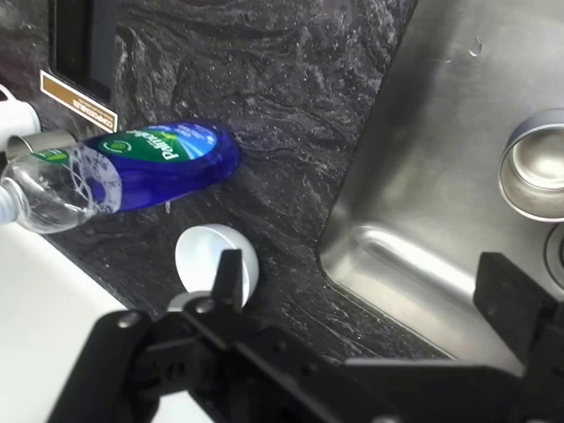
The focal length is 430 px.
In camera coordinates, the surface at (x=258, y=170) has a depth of 51.5 centimetres.
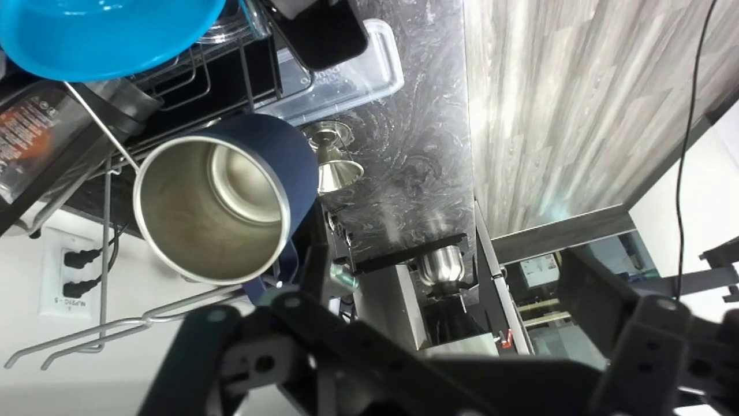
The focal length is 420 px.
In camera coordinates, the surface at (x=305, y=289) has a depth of 12.5 centimetres.
